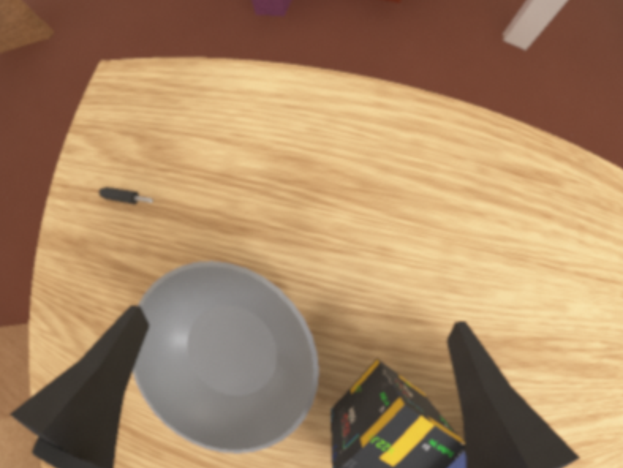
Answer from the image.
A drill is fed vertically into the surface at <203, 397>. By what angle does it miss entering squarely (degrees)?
41
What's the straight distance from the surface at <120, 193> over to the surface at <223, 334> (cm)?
14
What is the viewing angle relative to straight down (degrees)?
7
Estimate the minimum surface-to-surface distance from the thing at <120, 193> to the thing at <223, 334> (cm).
7
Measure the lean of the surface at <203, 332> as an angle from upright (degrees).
89
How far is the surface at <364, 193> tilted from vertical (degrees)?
90
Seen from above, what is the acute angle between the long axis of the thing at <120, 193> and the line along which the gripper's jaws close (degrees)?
8
